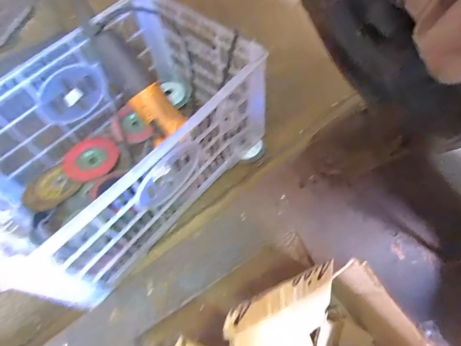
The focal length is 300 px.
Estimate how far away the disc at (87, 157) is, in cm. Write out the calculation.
Opposite edges: (63, 168), (119, 149)
Physical span ≈ 11.0 cm
Span in the image = √((119 - 63)² + (168 - 149)²) = 59 px
Distance from the camera = focal length · physical span / span in the image = 300 · 11.0 / 59 = 55.9 cm
